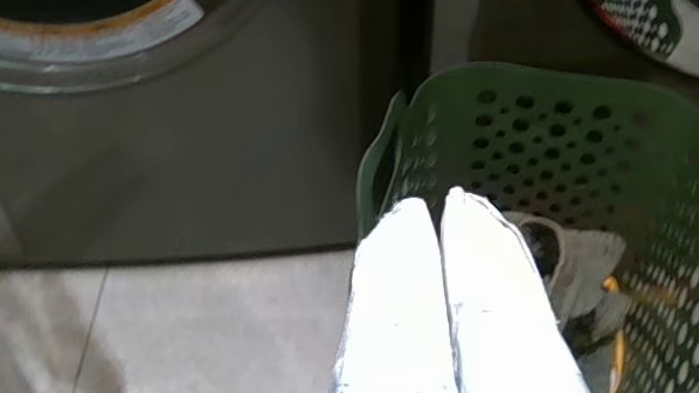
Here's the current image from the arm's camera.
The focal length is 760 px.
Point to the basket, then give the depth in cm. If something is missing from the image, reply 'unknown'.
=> (559, 131), 81.6 centimeters
